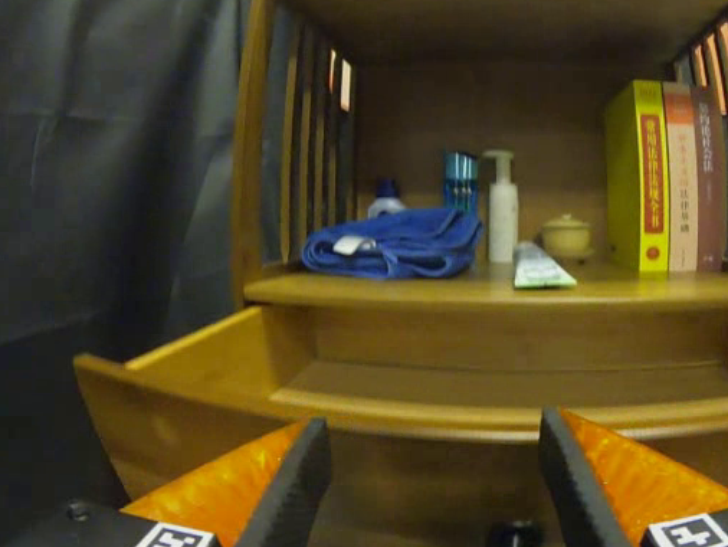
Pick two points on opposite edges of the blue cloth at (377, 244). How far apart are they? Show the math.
Actual span ≈ 20.0 cm
Opposite edges: (303, 246), (476, 242)
Span in pixels = √((476 - 303)² + (246 - 242)²) = 173 px
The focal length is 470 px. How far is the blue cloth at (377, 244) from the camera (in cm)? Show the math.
Distance from the camera = focal length × actual span / span in pixels = 470 × 20.0 / 173 = 54.3 cm
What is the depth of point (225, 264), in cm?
109.3
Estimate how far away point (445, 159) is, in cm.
72.2
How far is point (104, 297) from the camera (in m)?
0.700
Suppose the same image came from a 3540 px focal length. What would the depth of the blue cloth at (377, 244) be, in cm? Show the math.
Distance from the camera = focal length × actual span / span in pixels = 3540 × 20.0 / 173 = 409.2 cm
